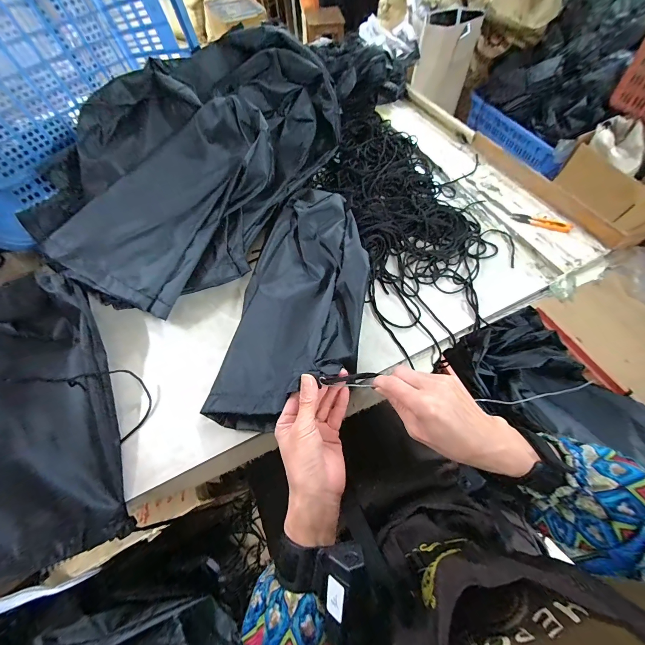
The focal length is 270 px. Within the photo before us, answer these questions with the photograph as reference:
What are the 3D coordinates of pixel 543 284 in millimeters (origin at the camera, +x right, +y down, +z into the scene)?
(383, -65, 476)

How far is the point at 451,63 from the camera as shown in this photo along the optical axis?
4.159 ft

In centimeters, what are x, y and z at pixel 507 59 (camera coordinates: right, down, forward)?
(90.0, -128.4, 133.9)

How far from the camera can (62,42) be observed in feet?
2.075

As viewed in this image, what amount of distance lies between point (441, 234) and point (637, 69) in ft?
3.702

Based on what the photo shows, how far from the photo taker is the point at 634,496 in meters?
0.255

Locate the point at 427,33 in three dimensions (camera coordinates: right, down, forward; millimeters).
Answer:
(466, -1278, 1213)

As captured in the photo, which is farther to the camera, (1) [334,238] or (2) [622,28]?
(2) [622,28]

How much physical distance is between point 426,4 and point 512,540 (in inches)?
80.03

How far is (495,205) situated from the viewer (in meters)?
0.550

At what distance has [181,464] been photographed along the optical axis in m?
0.374

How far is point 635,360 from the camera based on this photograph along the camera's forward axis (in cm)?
114.7

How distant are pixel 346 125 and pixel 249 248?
398mm

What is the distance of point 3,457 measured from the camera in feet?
1.261

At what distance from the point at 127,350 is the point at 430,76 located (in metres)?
1.724

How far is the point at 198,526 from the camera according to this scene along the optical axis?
25.92 inches

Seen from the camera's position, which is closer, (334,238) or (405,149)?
(334,238)

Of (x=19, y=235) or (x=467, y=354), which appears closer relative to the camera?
(x=19, y=235)

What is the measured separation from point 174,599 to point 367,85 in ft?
4.176

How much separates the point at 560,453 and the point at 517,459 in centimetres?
5.9

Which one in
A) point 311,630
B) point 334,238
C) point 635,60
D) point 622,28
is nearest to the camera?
point 311,630

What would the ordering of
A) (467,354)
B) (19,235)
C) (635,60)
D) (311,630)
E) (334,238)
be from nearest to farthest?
(311,630), (334,238), (19,235), (467,354), (635,60)

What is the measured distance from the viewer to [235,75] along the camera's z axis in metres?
0.547
